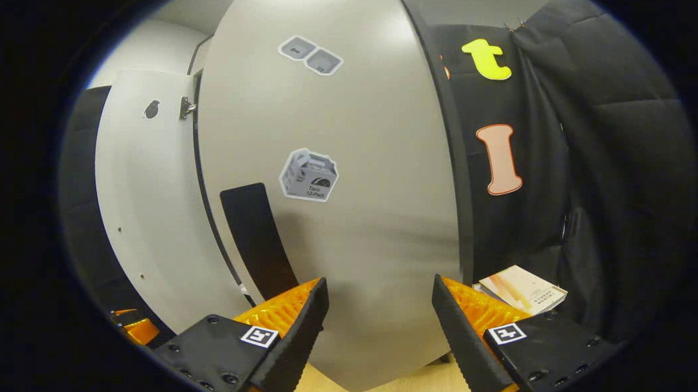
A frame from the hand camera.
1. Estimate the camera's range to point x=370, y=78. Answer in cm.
Roughly 20.9 cm from the viewpoint.
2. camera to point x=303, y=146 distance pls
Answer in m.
Maybe 0.222 m.
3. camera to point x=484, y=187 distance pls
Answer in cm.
I'd estimate 64.7 cm.
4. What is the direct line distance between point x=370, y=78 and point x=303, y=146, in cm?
Close to 11.7 cm.
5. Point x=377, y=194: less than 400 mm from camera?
Yes
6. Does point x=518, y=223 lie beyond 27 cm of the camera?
Yes
